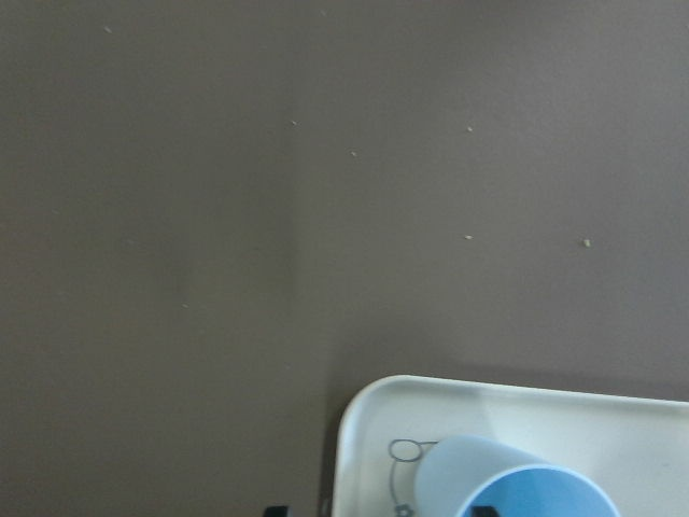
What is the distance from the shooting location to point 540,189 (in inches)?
11.51

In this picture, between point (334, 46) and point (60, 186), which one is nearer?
point (60, 186)

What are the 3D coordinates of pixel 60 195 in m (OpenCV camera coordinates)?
(-0.150, -0.035, 0.263)

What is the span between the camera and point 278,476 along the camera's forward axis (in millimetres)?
265

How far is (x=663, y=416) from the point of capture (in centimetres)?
28.9

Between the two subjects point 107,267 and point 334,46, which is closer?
point 107,267

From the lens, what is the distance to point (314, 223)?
277 millimetres

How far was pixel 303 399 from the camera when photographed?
269mm

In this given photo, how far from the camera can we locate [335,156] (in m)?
0.281

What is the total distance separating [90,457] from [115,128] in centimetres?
17.2

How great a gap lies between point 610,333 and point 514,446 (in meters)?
0.087

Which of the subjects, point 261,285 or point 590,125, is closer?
point 261,285

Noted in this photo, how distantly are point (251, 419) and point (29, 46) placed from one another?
0.761 ft

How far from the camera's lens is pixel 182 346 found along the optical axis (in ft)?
0.868

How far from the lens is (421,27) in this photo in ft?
0.953

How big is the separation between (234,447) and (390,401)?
86 mm

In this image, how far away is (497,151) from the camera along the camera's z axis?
0.955 feet

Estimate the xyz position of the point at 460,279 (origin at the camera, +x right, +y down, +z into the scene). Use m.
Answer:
(0.065, 0.010, 0.283)

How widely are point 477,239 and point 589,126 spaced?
3.87 inches

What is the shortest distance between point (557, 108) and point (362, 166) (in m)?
0.123

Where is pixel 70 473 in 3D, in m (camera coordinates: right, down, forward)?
(-0.140, 0.108, 0.255)
